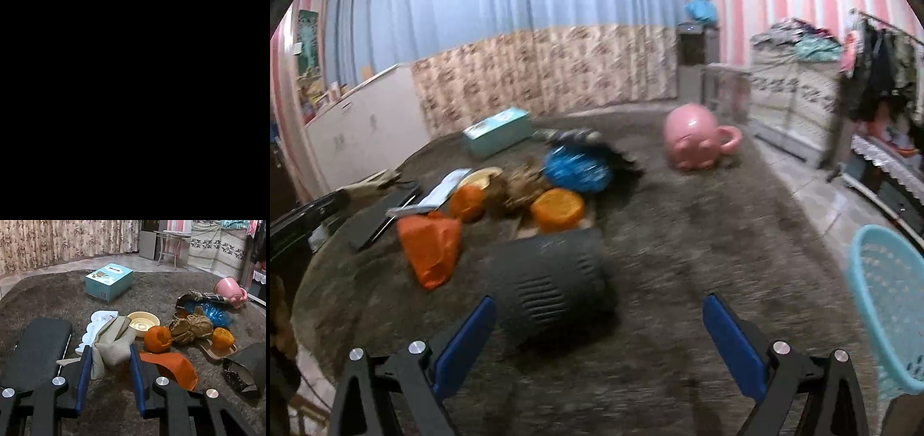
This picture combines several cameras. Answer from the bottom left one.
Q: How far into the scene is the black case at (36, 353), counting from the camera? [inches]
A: 8.4
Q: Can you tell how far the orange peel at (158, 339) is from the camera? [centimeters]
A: 25.5
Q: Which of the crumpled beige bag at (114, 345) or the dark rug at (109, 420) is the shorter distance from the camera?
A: crumpled beige bag
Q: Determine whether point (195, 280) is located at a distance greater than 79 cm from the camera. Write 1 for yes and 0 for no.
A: 0
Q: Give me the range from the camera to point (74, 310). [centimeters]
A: 32.8
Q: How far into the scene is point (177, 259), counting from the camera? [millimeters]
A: 2552
